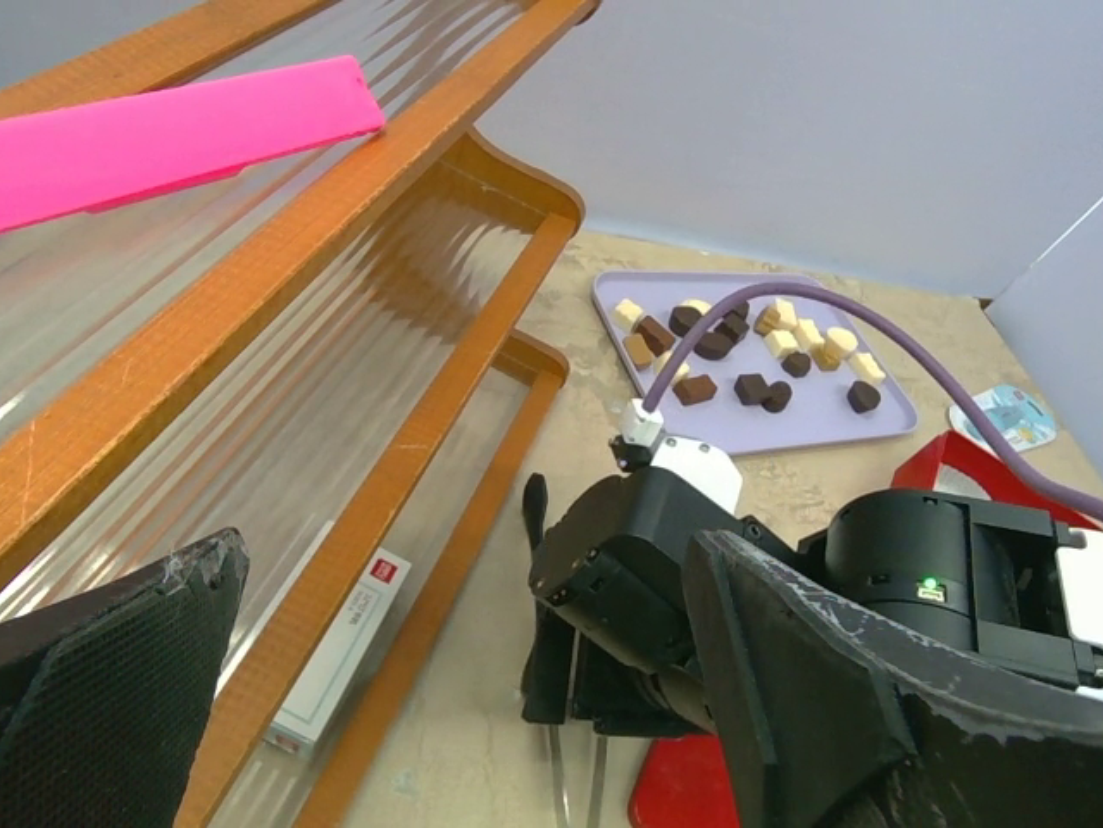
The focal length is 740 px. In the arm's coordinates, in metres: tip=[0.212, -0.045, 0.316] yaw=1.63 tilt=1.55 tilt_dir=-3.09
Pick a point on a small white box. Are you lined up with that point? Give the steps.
Small white box: at (328, 673)
Where the gripper would land if lowered straight down: below the picture
Gap right in the picture ~ -0.018 m
Gap up in the picture ~ 0.070 m
Picture right, in the arm's axes = (cos(yaw), sin(yaw)) = (cos(1.63), sin(1.63)) = (-0.059, 0.998)
Picture up, in the arm's axes = (-sin(yaw), cos(yaw)) = (-0.998, -0.059)
Move = gap right * picture right + gap up * picture up = -0.018 * (-0.059, 0.998) + 0.070 * (-0.998, -0.059) = (-0.069, -0.022) m
Goal = tip + move = (0.212, -0.045) + (-0.069, -0.022) = (0.143, -0.067) m
Distance to move = sqrt((-0.069)**2 + (-0.022)**2) = 0.072 m
Lined up (within 0.02 m)? 0.072 >= 0.02, so no
